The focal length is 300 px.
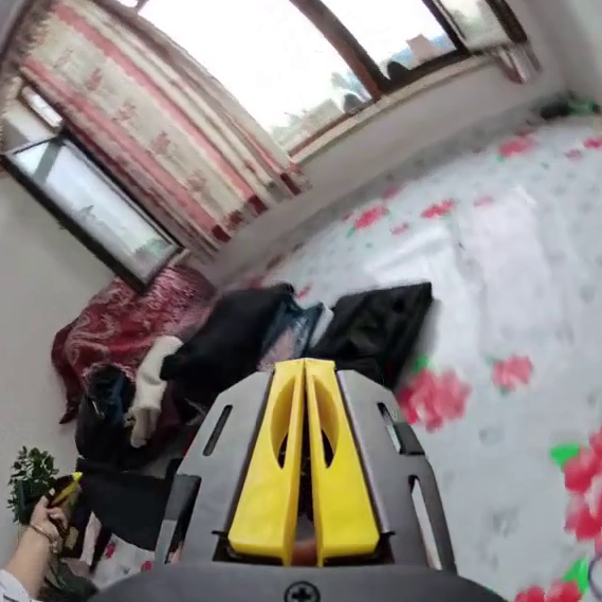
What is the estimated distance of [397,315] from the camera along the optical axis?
60.6 cm

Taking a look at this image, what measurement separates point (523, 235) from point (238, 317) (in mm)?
751

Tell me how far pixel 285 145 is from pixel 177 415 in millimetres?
1576

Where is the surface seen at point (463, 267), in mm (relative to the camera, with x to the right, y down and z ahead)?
(406, -100, 693)

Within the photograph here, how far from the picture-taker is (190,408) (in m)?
0.86

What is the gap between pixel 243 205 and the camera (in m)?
1.70

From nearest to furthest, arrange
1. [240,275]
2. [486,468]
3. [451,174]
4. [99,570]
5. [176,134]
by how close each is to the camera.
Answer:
[486,468] → [99,570] → [451,174] → [176,134] → [240,275]

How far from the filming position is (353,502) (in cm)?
5.8

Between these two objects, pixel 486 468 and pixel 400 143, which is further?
pixel 400 143

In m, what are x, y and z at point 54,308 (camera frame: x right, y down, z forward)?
(-1.654, -0.041, 1.608)

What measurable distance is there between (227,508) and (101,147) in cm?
213.9

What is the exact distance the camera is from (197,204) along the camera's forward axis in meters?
1.70

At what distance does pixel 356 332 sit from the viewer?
64.6 cm

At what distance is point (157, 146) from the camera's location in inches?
59.41

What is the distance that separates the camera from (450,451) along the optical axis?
15.21 inches

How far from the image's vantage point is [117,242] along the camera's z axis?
5.916ft

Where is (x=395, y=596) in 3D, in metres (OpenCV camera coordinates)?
(0.018, 0.050, 0.033)

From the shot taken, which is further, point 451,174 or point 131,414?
point 451,174

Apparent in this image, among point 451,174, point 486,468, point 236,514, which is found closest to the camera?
point 236,514

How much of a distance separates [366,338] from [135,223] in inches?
79.28

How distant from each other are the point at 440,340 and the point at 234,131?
144.1 cm

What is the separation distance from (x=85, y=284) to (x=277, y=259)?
1425 millimetres
